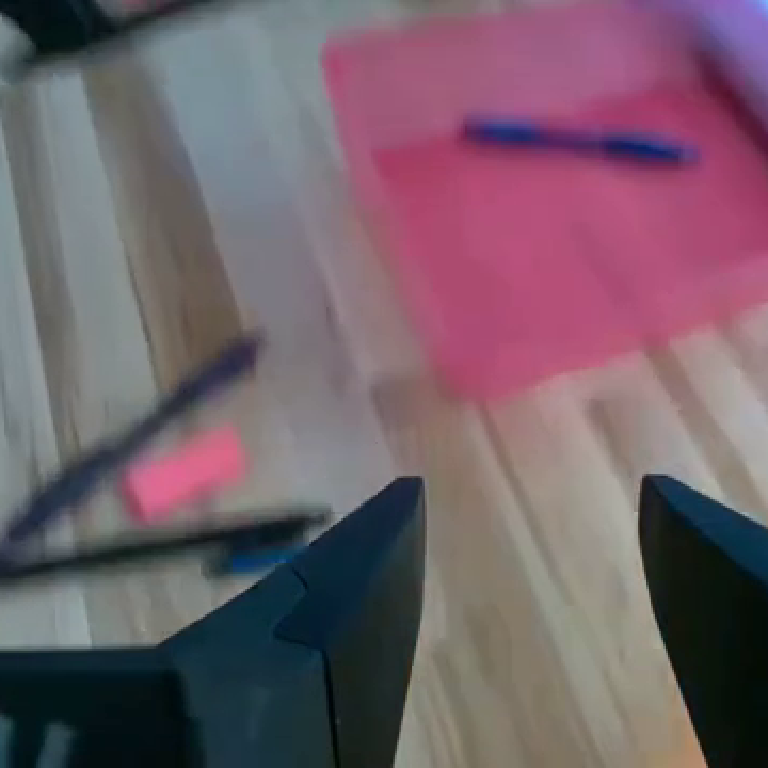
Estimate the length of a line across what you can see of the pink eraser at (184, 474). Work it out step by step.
Real size: about 2.2 cm
Edge pixels: (173, 451), (195, 497)
Size in the image = sqrt((195 - 173)^2 + (497 - 451)^2) = 51 px
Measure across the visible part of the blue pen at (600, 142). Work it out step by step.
Real size: about 13.8 cm
Edge pixels: (463, 126), (696, 154)
Size in the image = sqrt((696 - 463)^2 + (154 - 126)^2) = 235 px
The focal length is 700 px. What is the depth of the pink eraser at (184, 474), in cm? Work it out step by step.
Depth = focal length * real size / size in the image = 700 * 2.2 / 51 = 30.2 cm
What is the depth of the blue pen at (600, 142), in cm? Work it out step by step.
Depth = focal length * real size / size in the image = 700 * 13.8 / 235 = 41.1 cm
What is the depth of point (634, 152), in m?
0.405
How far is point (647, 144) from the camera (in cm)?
40.3
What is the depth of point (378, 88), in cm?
35.9
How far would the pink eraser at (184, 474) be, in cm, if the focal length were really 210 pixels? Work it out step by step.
Depth = focal length * real size / size in the image = 210 * 2.2 / 51 = 9.1 cm
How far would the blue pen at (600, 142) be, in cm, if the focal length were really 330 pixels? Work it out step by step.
Depth = focal length * real size / size in the image = 330 * 13.8 / 235 = 19.4 cm
